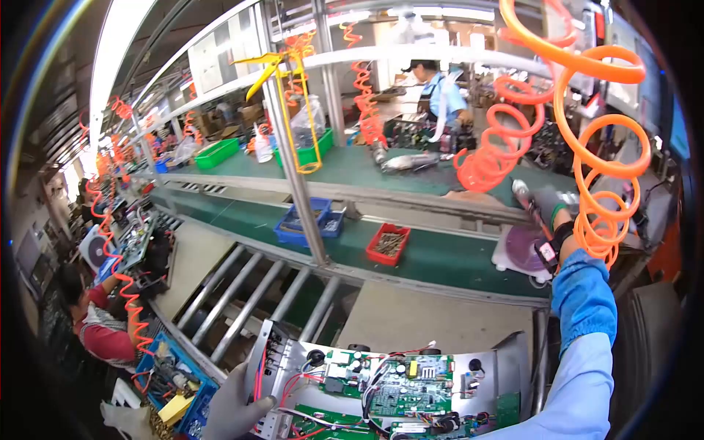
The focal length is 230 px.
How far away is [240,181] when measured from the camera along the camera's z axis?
95.1cm

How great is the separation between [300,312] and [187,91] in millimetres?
1834

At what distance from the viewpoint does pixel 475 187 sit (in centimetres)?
43.3

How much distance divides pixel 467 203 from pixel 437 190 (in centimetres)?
9.3

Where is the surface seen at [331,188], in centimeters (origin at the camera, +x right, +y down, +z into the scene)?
(-7.0, -8.3, 70.2)

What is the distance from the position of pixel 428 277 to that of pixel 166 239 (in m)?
1.756

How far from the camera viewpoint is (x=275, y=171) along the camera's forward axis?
0.963 meters

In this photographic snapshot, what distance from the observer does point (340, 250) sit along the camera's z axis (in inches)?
42.00

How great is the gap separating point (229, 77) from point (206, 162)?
0.720 m

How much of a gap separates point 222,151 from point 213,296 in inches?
31.38

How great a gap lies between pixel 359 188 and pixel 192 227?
50.87 inches

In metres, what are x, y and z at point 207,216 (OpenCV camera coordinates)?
(-1.099, 0.010, 1.434)

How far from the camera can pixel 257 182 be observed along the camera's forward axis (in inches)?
36.99

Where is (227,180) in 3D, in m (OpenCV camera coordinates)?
(-0.622, -0.171, 0.971)

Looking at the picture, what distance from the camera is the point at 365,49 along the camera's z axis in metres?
0.589

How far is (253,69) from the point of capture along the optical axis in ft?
1.572

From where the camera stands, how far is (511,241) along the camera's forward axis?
78.0 centimetres

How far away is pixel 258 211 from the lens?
1587 mm
